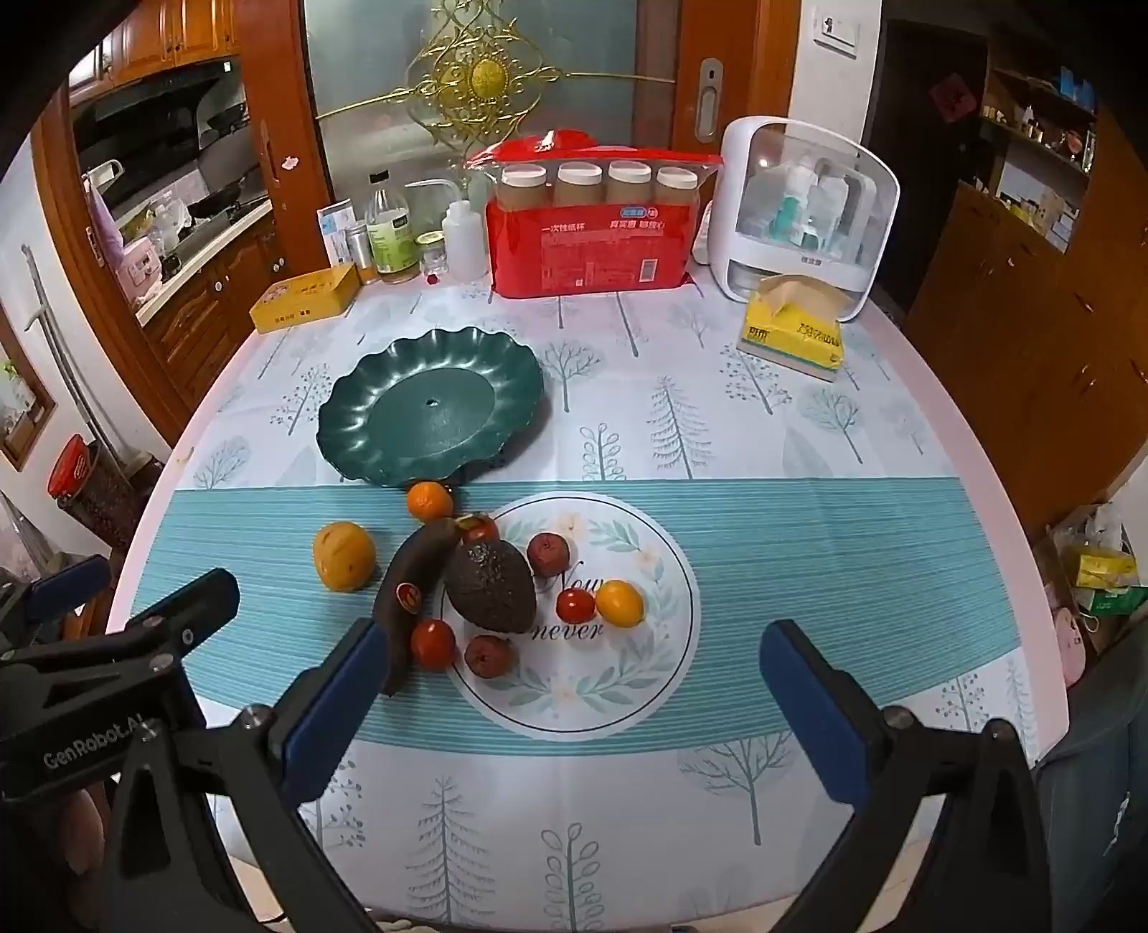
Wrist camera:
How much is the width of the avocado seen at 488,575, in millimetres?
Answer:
60mm.
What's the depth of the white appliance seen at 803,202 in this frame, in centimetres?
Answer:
48.6cm.
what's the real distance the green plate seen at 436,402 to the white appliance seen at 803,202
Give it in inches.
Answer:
23.5in.
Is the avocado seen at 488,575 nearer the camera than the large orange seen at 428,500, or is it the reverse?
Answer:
The avocado.
